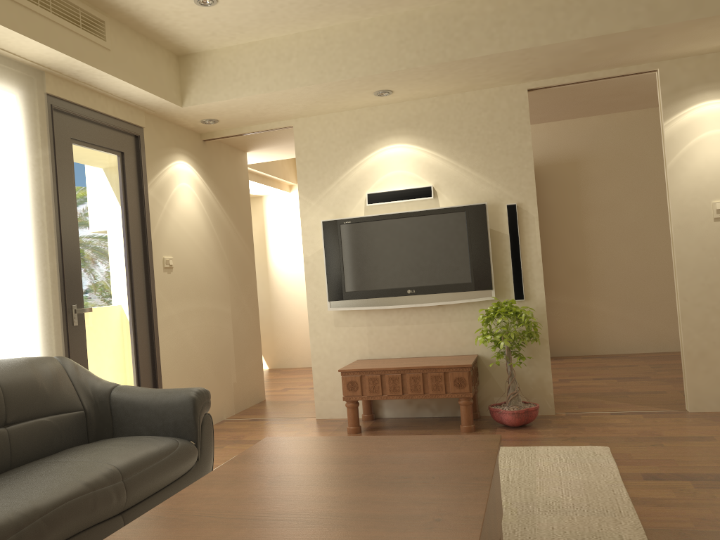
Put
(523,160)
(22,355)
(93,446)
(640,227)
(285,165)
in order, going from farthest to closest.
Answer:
1. (285,165)
2. (640,227)
3. (523,160)
4. (22,355)
5. (93,446)

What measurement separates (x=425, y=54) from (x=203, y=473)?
120 inches

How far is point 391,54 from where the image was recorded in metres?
4.37

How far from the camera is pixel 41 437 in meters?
3.00

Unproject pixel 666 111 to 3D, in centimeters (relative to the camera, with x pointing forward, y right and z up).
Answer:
(461, 227, 117)

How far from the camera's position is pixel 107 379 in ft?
14.0

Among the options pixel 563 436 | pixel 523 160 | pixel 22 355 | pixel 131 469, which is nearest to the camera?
pixel 131 469

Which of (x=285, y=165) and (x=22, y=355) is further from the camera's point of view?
(x=285, y=165)

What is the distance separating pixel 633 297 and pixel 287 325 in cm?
461

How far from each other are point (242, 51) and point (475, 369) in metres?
2.99

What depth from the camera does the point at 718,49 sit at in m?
4.46

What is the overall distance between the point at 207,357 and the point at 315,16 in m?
2.95

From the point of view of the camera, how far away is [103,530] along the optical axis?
2.53 m

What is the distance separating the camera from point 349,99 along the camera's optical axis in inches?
195

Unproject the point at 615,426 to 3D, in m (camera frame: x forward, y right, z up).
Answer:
(4.36, 1.79, -1.09)

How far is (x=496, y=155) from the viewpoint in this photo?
4.95 meters

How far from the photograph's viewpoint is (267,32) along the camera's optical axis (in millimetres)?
4517

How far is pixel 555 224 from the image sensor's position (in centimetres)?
793

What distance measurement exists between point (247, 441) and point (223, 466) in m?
2.44

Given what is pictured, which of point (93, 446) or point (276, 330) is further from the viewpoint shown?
point (276, 330)

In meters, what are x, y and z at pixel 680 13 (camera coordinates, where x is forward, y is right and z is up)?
(3.87, 1.99, 1.60)

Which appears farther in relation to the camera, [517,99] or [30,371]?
[517,99]

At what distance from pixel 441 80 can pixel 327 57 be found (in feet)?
2.86
